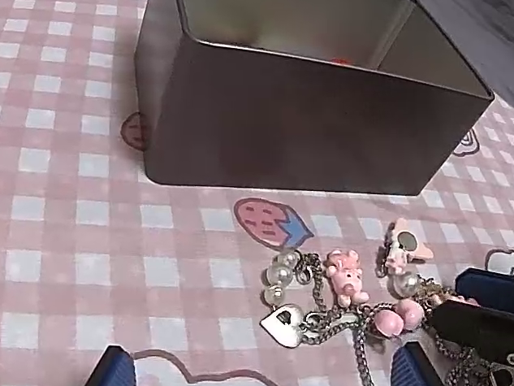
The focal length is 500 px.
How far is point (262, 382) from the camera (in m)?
0.159
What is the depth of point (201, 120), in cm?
17.4
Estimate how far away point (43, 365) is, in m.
0.136
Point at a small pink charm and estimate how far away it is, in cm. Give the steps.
Location: (343, 268)
Edges: (337, 249), (353, 305)
Size in the image = sqrt((353 - 337)^2 + (305 - 249)^2) = 58 px
True size: about 2.4 cm
Depth = focal length * true size / size in the image = 500 * 2.4 / 58 = 20.7 cm
